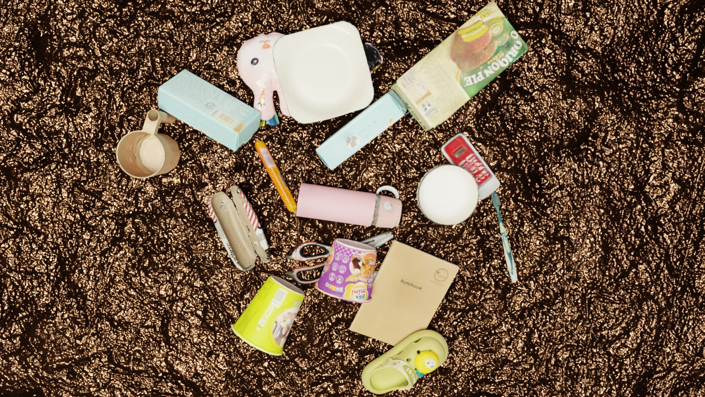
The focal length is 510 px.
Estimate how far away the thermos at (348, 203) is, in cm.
97.8
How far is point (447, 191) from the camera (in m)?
0.945
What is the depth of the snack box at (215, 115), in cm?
92.2
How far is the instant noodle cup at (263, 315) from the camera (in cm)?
97.7
